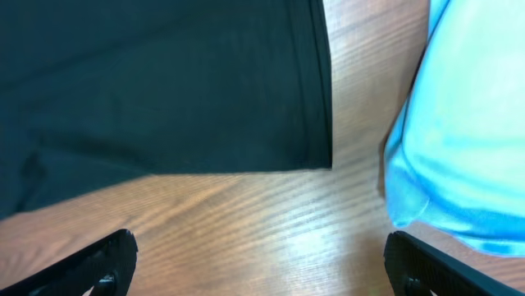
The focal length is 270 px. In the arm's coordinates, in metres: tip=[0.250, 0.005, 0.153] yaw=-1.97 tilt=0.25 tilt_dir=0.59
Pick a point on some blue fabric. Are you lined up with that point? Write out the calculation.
Blue fabric: pixel (454, 151)
Going straight down, the gripper lands at: (297, 135)
Offset right in the image ~ 0.127 m
Offset up in the image ~ -0.004 m
Image right, in the arm's axes = (cos(yaw), sin(yaw)) = (cos(-1.97), sin(-1.97)) = (-0.389, -0.921)
Image up, in the arm's axes = (-sin(yaw), cos(yaw)) = (0.921, -0.389)
Move = offset right * image right + offset up * image up = 0.127 * (-0.389, -0.921) + (-0.004) * (0.921, -0.389) = (-0.053, -0.115) m
New position = tip + move = (0.250, 0.005) + (-0.053, -0.115) = (0.197, -0.110) m
Length of the move = sqrt((-0.053)**2 + (-0.115)**2) = 0.127 m
Lined up (within 0.02 m)? 0.127 >= 0.02, so no
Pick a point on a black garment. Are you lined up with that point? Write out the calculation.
Black garment: pixel (156, 86)
Going straight down, the gripper lands at: (297, 135)
Offset right in the image ~ -0.144 m
Offset up in the image ~ 0.041 m
Image right, in the arm's axes = (cos(yaw), sin(yaw)) = (cos(-1.97), sin(-1.97)) = (-0.389, -0.921)
Image up, in the arm's axes = (-sin(yaw), cos(yaw)) = (0.921, -0.389)
Move = offset right * image right + offset up * image up = -0.144 * (-0.389, -0.921) + 0.041 * (0.921, -0.389) = (0.094, 0.117) m
New position = tip + move = (0.250, 0.005) + (0.094, 0.117) = (0.344, 0.122) m
Length of the move = sqrt(0.094**2 + 0.117**2) = 0.150 m
Lined up (within 0.02 m)? 0.150 >= 0.02, so no
